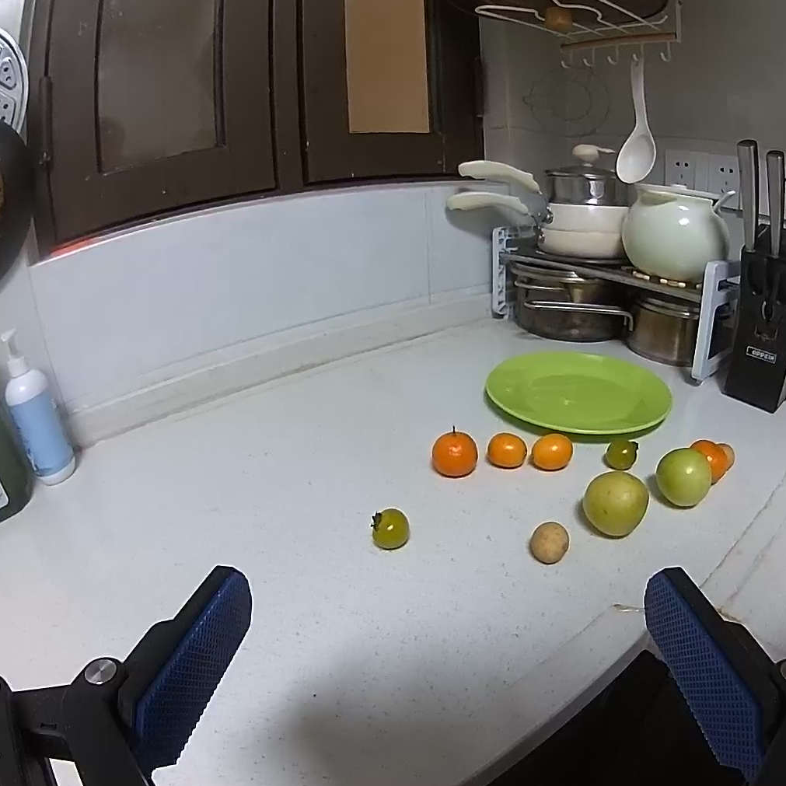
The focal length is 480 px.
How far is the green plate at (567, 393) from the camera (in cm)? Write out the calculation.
Physical size: about 21.7 cm
Edges: (486, 381), (672, 404)
Size in pixels = sqrt((672 - 486)^2 + (404 - 381)^2) = 187 px
Distance = focal length * physical size / size in pixels = 480 * 21.7 / 187 = 55.7 cm
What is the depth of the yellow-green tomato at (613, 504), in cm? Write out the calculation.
Physical size: about 4.8 cm
Edges: (600, 532), (629, 473)
Size in pixels = sqrt((629 - 600)^2 + (532 - 473)^2) = 66 px
Distance = focal length * physical size / size in pixels = 480 * 4.8 / 66 = 34.9 cm
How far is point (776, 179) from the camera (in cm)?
36.7
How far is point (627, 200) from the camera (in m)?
0.66
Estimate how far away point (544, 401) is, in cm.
54.0
